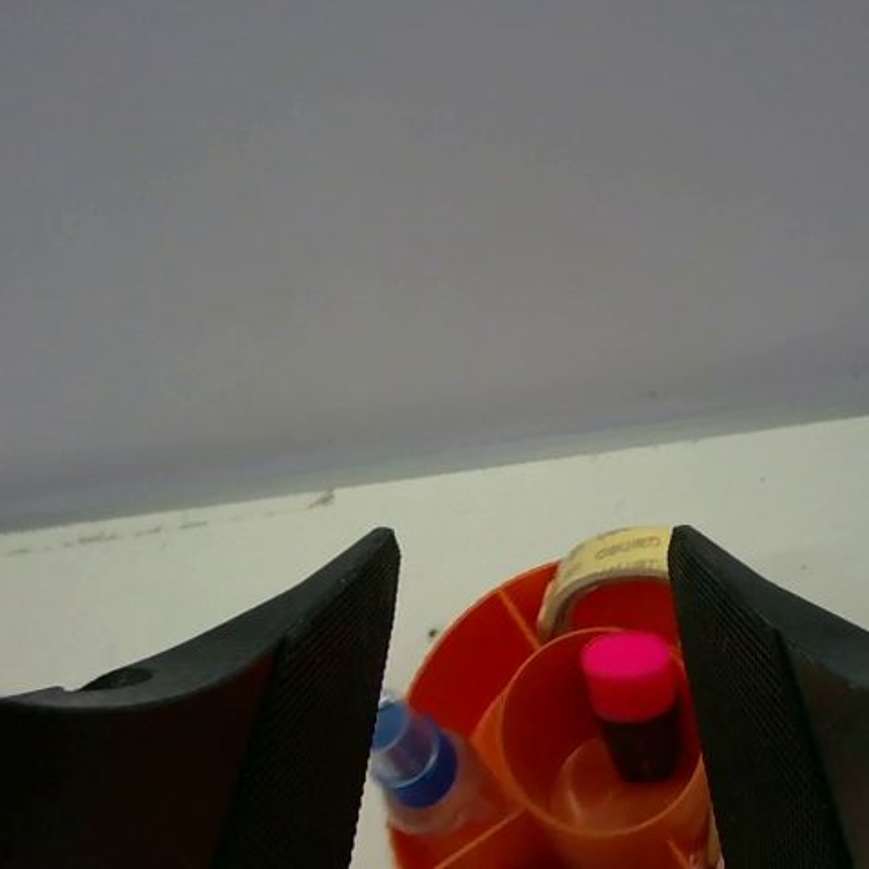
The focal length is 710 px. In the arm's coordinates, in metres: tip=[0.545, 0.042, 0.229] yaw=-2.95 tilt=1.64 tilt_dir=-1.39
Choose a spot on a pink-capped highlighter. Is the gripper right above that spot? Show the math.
Pink-capped highlighter: at (627, 674)
Spot straight below the gripper: (586, 715)
Offset right in the picture ≈ 0.014 m
Offset up in the picture ≈ 0.005 m
Picture right, in the arm's axes = (cos(yaw), sin(yaw)) = (cos(-2.95), sin(-2.95)) = (-0.982, -0.190)
Picture up, in the arm's axes = (-sin(yaw), cos(yaw)) = (0.190, -0.982)
Move = offset right × picture right + offset up × picture up = 0.014 × (-0.982, -0.190) + 0.005 × (0.190, -0.982) = (-0.013, -0.008) m
Goal = tip + move = (0.545, 0.042) + (-0.013, -0.008) = (0.532, 0.034) m
Length of the move = √((-0.013)² + (-0.008)²) = 0.015 m
Lined up (within 0.02 m)? 0.015 < 0.02, so yes
